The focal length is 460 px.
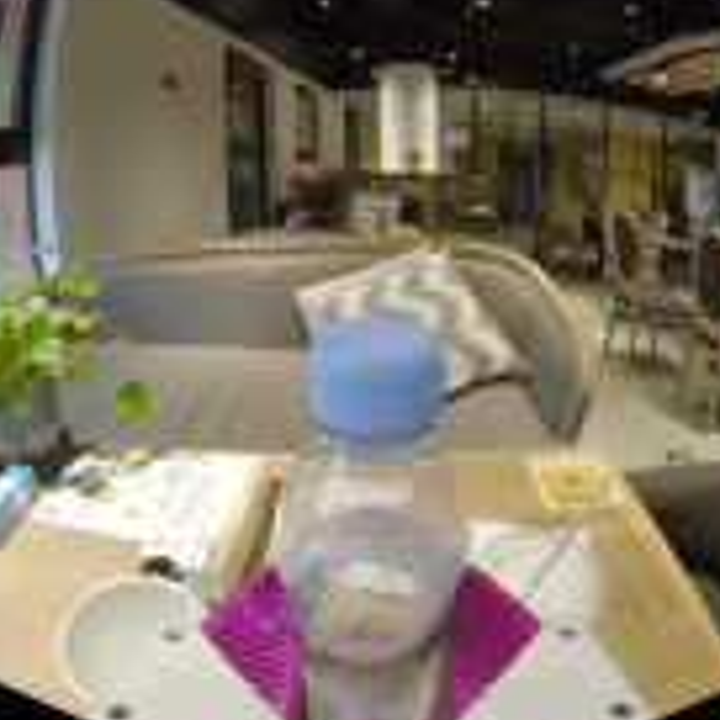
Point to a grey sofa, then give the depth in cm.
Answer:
[225,299], 144.6 cm

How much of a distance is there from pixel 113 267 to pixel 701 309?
8.771ft

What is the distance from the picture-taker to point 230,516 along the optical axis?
37.9cm

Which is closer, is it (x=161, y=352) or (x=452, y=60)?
(x=161, y=352)

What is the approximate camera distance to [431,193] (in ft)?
14.570

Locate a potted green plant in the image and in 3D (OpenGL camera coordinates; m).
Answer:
(2, 346), at (-0.421, 0.021, -0.421)

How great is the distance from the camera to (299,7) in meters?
3.273

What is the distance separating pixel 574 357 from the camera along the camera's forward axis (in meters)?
0.956

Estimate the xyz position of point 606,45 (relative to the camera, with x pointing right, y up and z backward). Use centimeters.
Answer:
(264.8, 350.9, -359.2)

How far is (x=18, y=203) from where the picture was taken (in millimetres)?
1434

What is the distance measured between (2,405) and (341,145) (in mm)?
6186

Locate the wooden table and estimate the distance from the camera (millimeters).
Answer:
[653, 595], 318 millimeters

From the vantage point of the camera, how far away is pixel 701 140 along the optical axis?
465.9 centimetres

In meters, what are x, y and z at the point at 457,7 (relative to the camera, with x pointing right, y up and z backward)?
(0.884, 3.339, -3.319)

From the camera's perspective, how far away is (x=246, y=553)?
0.390m

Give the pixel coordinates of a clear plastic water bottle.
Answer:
(373,532)

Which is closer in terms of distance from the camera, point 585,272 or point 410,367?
point 410,367

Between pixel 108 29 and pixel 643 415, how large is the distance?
336.2cm

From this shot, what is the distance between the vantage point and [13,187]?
4.521 ft

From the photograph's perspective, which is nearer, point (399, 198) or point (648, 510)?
point (648, 510)

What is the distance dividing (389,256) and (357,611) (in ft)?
4.471
